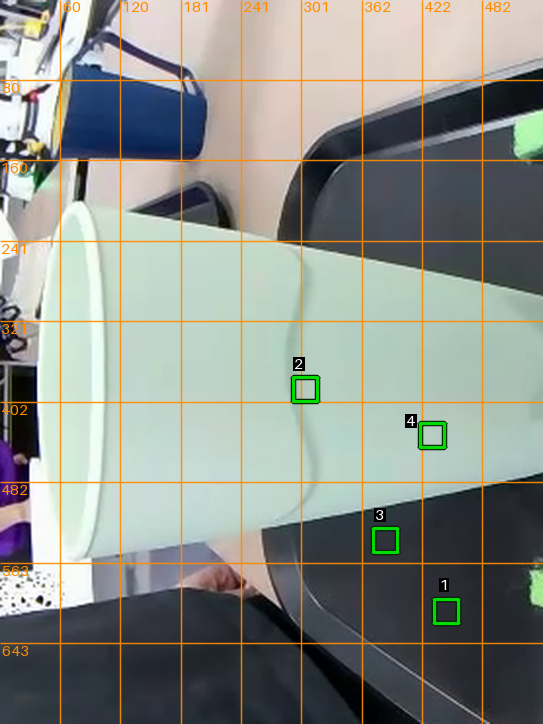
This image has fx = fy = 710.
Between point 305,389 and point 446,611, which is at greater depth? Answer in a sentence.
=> That would be point 446,611.
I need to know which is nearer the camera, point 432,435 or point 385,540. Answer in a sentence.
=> It looks like point 432,435 is nearer.
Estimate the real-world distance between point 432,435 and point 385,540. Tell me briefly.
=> Approximately 14.2 centimeters.
